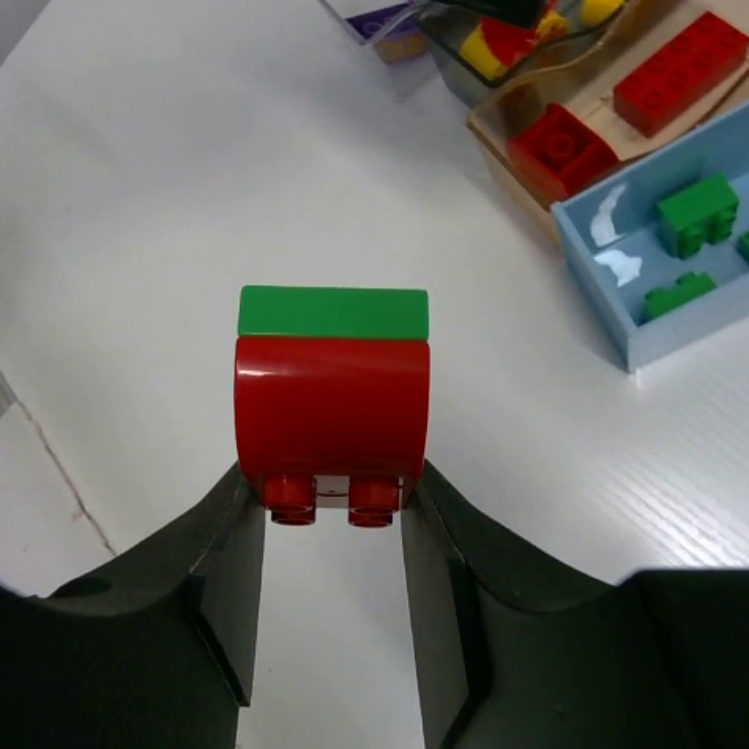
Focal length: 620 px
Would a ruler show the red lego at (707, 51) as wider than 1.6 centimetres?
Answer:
yes
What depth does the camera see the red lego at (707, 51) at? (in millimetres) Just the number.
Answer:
334
